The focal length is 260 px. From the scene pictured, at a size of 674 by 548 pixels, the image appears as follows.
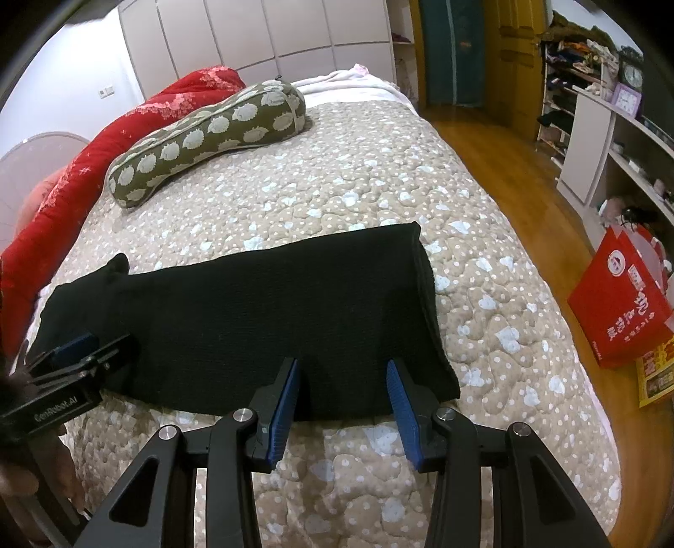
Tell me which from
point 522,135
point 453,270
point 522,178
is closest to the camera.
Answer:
point 453,270

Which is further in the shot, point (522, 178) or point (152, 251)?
point (522, 178)

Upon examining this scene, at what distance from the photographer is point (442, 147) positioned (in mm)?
293

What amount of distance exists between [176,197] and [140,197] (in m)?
0.14

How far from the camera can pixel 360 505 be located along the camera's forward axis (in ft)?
0.31

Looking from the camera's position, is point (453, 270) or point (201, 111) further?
point (201, 111)

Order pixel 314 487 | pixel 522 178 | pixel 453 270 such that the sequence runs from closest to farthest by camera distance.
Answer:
pixel 314 487 → pixel 453 270 → pixel 522 178

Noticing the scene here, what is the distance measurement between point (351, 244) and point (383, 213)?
0.07 metres

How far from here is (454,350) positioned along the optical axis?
135mm

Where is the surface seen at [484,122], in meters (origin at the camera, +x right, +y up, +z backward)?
(1.434, 1.733, -1.818)

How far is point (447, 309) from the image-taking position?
14.9 centimetres

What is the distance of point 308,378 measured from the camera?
0.428ft

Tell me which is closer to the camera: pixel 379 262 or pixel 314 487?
pixel 314 487

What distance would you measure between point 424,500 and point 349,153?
33.3 cm

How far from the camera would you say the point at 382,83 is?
73.8cm

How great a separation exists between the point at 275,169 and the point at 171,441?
1.049 feet

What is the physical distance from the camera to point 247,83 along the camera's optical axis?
1.43 metres

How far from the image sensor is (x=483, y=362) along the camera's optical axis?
0.418ft

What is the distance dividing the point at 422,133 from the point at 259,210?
26.5 cm

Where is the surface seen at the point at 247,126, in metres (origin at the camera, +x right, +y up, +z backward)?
(-0.147, 0.276, -0.332)

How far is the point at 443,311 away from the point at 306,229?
127 millimetres

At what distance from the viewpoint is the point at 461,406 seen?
0.384 feet

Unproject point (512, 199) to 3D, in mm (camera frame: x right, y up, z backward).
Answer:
(912, 520, -1071)
